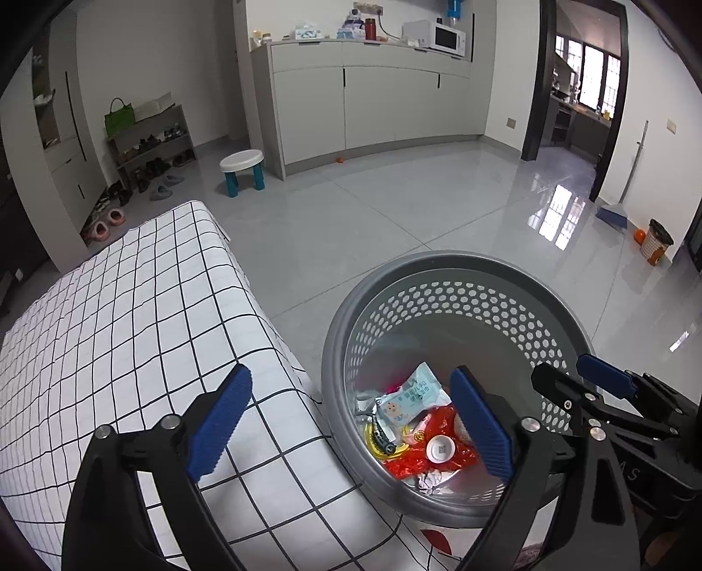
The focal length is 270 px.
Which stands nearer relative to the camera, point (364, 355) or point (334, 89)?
point (364, 355)

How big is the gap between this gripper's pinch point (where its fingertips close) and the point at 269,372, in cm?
11.3

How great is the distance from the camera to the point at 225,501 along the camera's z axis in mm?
138

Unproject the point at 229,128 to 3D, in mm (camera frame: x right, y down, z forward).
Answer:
(-1269, -1727, 2205)

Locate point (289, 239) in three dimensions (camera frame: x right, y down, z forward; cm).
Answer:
(-25.5, -22.5, 107.7)

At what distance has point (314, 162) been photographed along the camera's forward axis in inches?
59.01

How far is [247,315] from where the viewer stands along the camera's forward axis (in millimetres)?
258

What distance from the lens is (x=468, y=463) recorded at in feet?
1.011

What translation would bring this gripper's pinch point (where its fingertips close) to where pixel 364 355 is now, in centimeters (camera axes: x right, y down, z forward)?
(1.4, 3.0, 15.0)

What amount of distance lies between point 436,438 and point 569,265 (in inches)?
45.63

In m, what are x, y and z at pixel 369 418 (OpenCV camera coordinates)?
(0.028, 0.195, 0.391)

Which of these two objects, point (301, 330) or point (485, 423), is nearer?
point (485, 423)

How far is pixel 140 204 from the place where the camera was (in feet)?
4.930

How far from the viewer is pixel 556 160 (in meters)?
2.147

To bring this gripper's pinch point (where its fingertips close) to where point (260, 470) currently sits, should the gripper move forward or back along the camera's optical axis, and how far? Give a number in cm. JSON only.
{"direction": "forward", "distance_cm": 2.7}

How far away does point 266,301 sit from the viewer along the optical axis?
2.836 ft

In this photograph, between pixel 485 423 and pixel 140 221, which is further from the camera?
pixel 140 221

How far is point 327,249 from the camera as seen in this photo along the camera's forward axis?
102.4 centimetres

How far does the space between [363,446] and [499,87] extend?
2.856 m

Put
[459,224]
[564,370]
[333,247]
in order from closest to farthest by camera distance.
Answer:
[564,370] → [333,247] → [459,224]

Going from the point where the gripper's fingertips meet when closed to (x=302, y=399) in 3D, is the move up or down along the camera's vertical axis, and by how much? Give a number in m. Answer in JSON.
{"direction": "down", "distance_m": 0.051}

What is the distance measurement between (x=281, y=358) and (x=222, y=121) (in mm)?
2902

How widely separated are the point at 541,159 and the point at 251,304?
3.072 meters

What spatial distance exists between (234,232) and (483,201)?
1.289 meters

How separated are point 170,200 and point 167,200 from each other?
0.086 ft

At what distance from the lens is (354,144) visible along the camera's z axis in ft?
5.071

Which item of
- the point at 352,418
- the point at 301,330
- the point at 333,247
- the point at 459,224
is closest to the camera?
the point at 352,418
